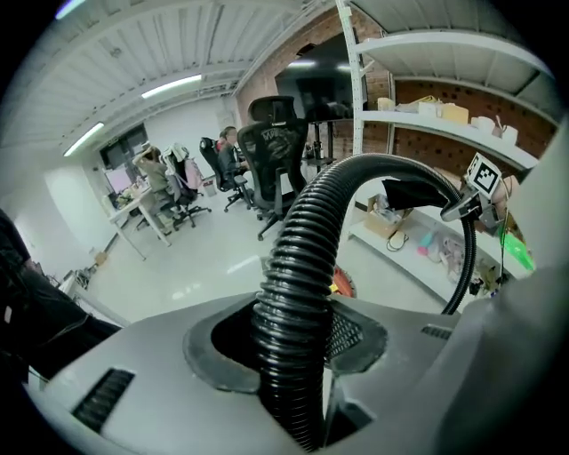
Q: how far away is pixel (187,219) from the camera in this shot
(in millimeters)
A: 2103 mm
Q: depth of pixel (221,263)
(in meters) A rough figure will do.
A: 1.22 m
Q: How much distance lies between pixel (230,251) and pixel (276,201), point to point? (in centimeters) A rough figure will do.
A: 74 cm
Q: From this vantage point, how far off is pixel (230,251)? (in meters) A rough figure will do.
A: 1.34 m
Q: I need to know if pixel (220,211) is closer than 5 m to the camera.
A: yes
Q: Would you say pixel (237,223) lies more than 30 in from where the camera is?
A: yes
